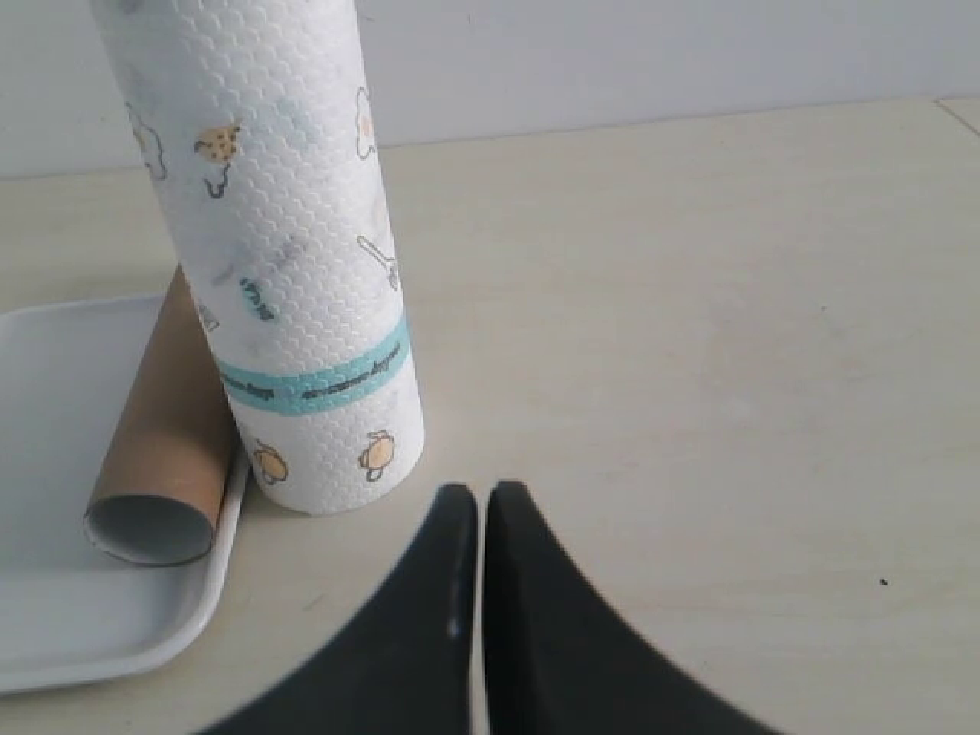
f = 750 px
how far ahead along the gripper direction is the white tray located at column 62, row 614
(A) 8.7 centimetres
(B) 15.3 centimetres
B
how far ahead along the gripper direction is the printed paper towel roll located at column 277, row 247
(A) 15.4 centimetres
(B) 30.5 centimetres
A
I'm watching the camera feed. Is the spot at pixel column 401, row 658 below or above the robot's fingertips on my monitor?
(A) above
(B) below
B
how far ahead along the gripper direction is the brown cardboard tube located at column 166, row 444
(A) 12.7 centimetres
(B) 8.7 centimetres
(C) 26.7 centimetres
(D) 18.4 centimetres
D
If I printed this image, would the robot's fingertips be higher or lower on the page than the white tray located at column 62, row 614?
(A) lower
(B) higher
B
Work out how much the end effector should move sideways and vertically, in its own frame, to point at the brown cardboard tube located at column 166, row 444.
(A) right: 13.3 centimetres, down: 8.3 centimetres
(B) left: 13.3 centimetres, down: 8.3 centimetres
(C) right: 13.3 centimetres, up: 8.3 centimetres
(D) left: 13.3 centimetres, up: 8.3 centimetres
B
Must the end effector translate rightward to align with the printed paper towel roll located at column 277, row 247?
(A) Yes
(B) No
B
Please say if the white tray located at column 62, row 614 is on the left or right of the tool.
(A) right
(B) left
B
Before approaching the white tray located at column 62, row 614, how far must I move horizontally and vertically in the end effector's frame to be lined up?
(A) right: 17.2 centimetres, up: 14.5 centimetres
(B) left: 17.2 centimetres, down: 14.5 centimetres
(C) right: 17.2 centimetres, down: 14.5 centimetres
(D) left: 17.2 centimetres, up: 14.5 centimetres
B
